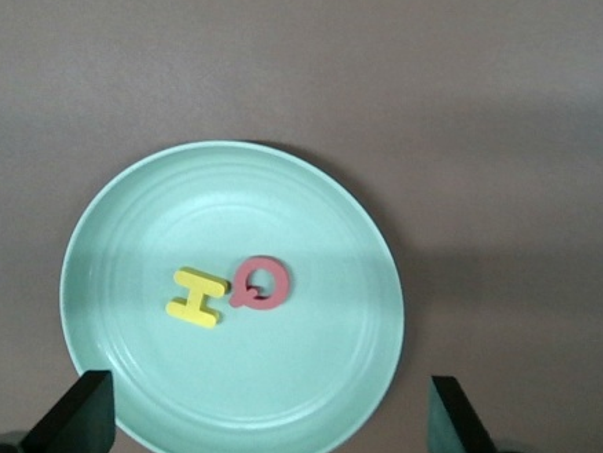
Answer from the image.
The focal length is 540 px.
> Vertically in the frame, which direction is the pale green plate near (260, 393) from the pink Q-shaped letter near (248, 296): down or up?
Options: down | up
down
> Moving 7cm along the pointing direction, do the gripper's fingertips overshoot the pink Q-shaped letter near (248, 296)?
Options: Yes | No
No
> which way from the gripper is the pink Q-shaped letter near (248, 296) in the image, left or right?
Options: left | right
left
> gripper left of the pale green plate near (260, 393)?
Options: No | Yes
No
> If the goal is to move the gripper away from the yellow H-shaped letter near (201, 284), is the correct sideways direction left or right?
Options: left | right
right
> is the yellow H-shaped letter near (201, 284) down or up from the pale green plate near (260, 393) in the frame
Options: down | up
up
